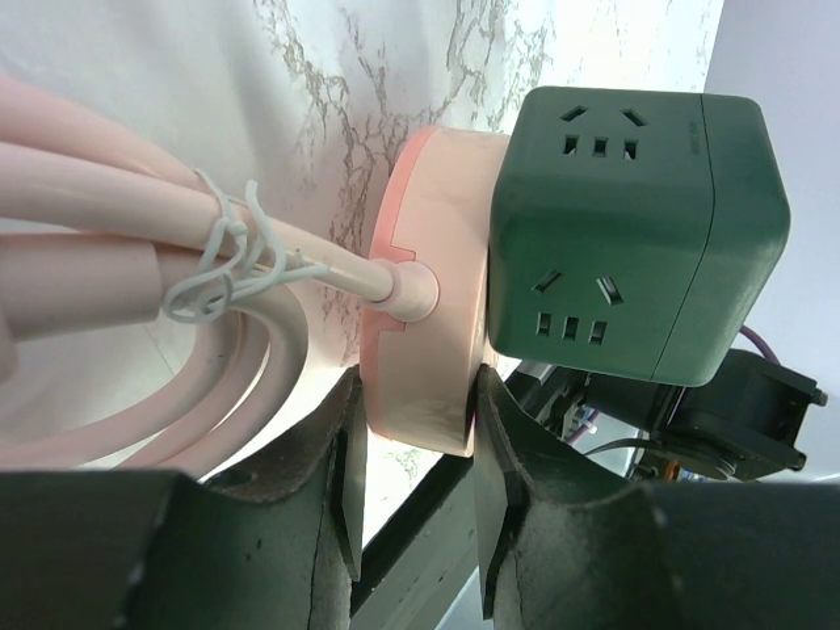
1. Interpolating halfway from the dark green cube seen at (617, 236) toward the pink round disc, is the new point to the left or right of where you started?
Left
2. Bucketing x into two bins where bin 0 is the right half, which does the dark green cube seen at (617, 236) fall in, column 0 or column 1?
Column 0
